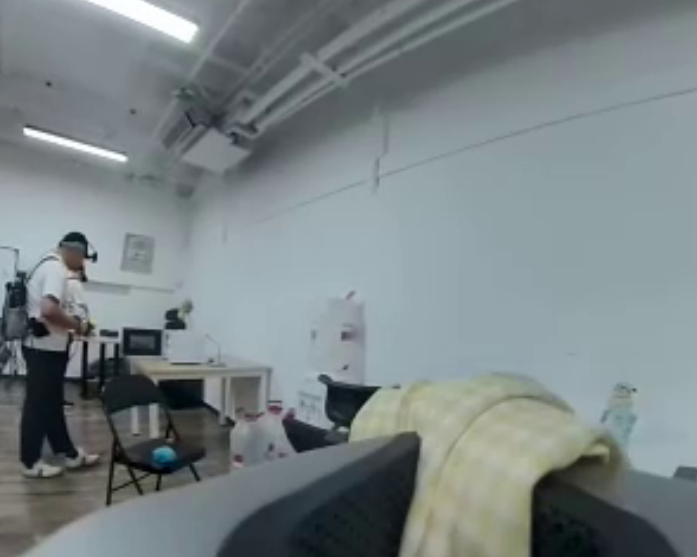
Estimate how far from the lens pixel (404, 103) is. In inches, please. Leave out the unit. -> 88.8
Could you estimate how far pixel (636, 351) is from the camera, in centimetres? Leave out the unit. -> 107.7
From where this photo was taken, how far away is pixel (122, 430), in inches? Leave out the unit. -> 126.7
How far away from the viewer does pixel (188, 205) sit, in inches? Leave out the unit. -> 225.7
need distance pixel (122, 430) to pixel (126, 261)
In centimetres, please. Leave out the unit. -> 277.2
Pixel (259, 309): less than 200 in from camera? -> Yes.
